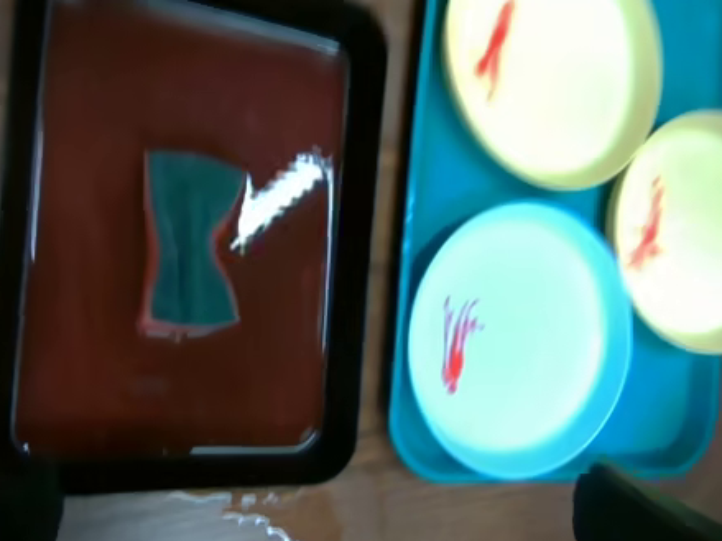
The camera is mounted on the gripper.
Which way should I slide the picture under the crop box to centre the dark green sponge, left or right?
right
If the dark green sponge must end up exactly halfway across the photo, which way does it travel, left or right?
right
If you were moving the blue plate at (515, 341) instead, would you move it left or right, as the camera sees it, to put it dead centre?
left
